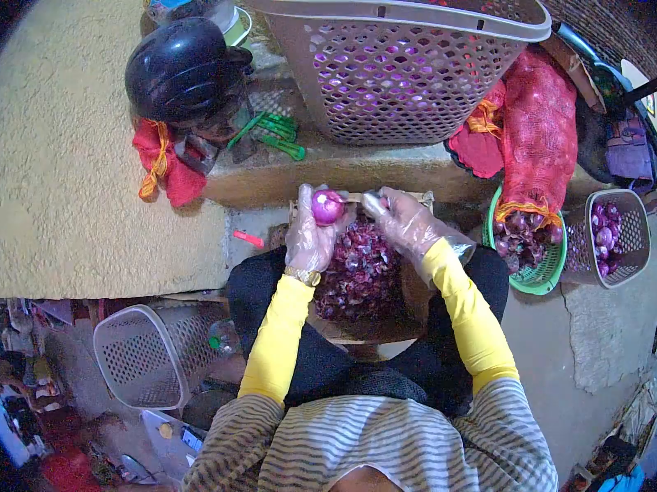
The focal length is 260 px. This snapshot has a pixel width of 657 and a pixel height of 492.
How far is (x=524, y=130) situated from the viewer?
444 millimetres

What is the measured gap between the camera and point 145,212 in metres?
0.511

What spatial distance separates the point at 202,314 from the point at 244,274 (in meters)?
0.229

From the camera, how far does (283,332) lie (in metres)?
0.366

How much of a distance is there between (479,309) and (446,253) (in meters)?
0.098

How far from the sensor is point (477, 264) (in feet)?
1.236

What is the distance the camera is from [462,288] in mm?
318

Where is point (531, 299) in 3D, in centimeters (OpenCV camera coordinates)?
(86.9, 23.3, 81.7)

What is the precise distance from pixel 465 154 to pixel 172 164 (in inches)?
27.24

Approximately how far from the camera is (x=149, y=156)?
45.5 cm

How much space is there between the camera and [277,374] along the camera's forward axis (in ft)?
1.139

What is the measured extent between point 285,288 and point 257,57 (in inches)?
29.23

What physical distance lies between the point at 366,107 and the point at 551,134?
50.8 cm

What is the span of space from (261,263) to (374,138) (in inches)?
17.08

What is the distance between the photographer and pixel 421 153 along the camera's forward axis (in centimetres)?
54.5

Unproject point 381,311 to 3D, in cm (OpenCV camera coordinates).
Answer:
(17.6, 21.9, 81.0)

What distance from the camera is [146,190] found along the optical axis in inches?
18.74

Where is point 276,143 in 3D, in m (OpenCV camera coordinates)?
(-0.130, -0.252, 0.583)
